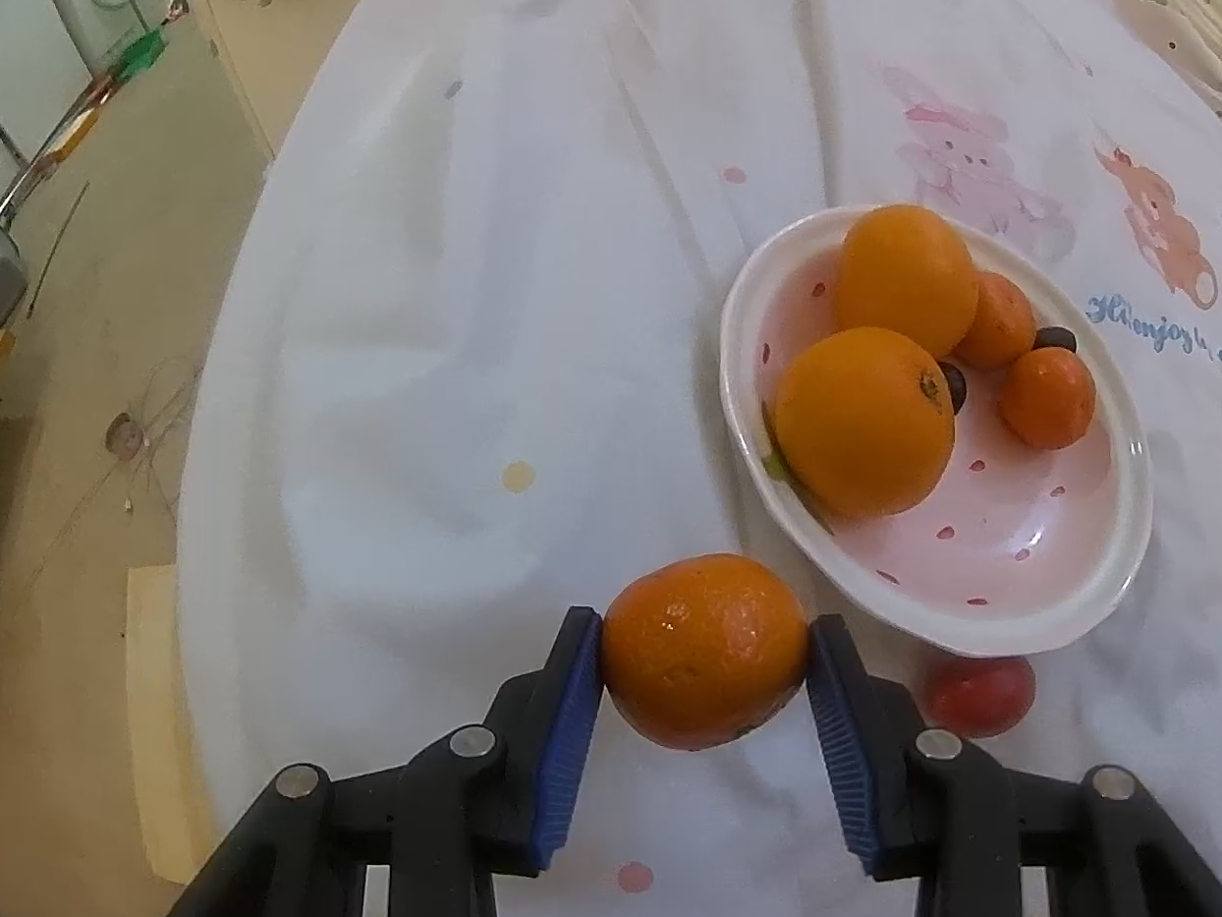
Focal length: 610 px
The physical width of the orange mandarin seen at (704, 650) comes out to 4.0 centimeters.
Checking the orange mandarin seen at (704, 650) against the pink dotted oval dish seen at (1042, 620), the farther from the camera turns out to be the pink dotted oval dish.
